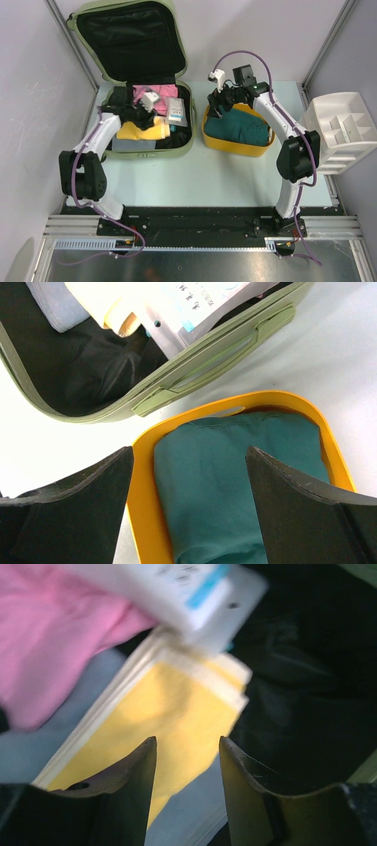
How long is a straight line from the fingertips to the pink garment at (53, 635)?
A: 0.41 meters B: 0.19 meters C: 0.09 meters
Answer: B
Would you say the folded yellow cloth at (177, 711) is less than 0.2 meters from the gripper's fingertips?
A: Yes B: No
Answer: A
